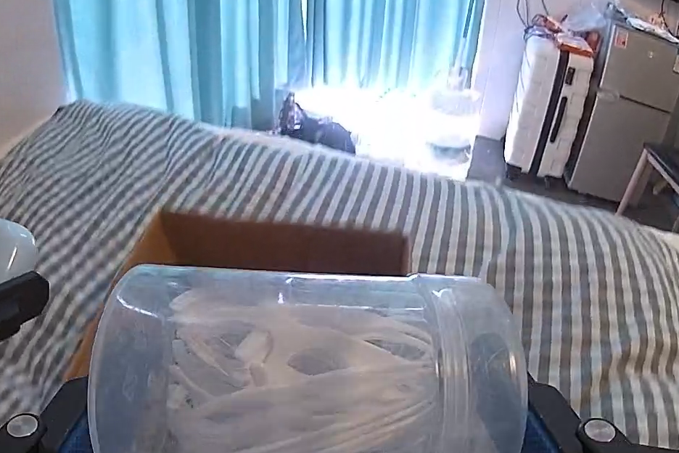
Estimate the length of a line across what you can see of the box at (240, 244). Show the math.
Real size ≈ 22.0 cm
Edge pixels: (133, 248), (408, 238)
Size in the image = √((408 − 133)² + (248 − 238)²) = 275 px
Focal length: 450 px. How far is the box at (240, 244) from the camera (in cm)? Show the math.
Distance from the camera = focal length × real size ÷ size in the image = 450 × 22.0 ÷ 275 = 36.0 cm
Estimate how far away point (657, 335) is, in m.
0.288
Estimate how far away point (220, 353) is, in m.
0.082
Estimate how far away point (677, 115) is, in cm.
150.3
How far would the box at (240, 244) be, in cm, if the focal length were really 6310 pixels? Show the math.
Distance from the camera = focal length × real size ÷ size in the image = 6310 × 22.0 ÷ 275 = 504.8 cm
